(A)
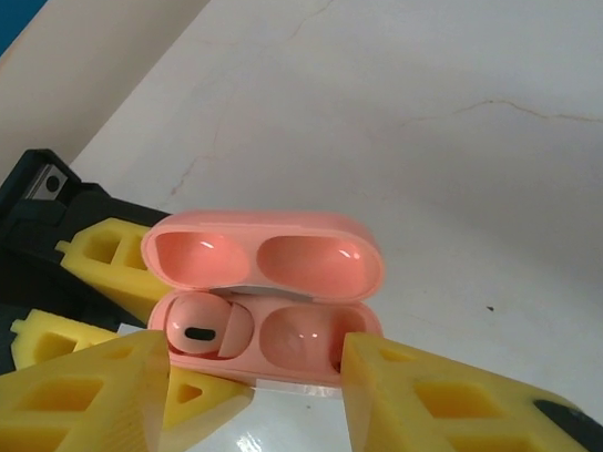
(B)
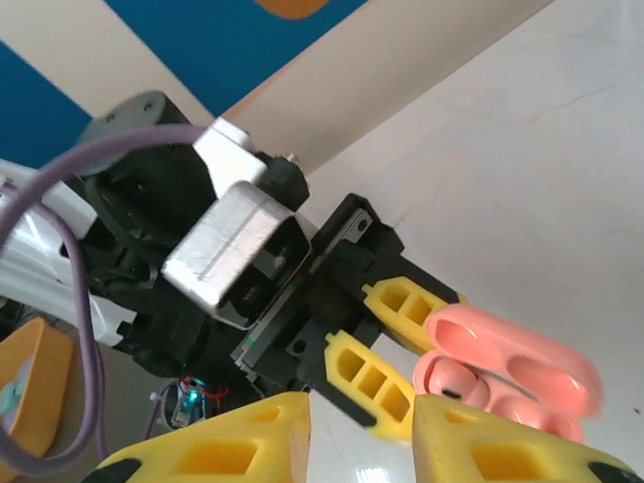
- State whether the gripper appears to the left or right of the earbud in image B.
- Left
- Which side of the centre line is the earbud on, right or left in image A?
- Left
